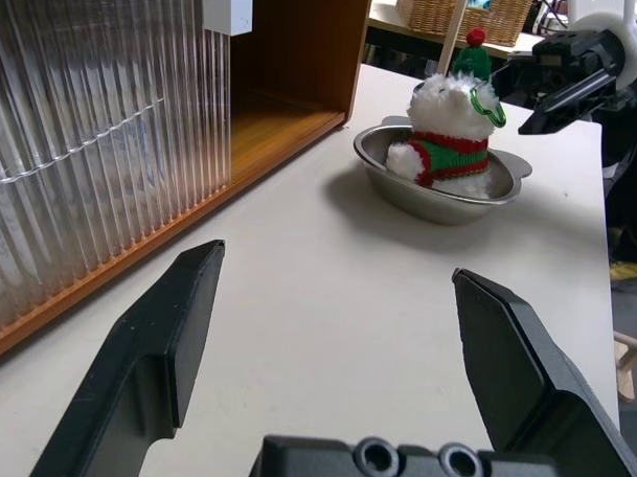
Depth estimate for the spot at x=539, y=414, please.
Answer: 7.2 centimetres.
please estimate depth for the spot at x=257, y=156
Answer: 36.1 centimetres.
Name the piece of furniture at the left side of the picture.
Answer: A wooden cabinet with a ribbed clear door
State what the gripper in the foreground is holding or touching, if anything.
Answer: Nothing; its jaws are open and empty
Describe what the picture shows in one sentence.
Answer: Open black gripper jaws face a white table where a white stuffed animal in a red and green knitted outfit sits in a metal bowl, beside a wooden cabinet with a ribbed clear door and another robot gripper.
please estimate depth for the spot at x=341, y=219
Answer: 34.6 centimetres.
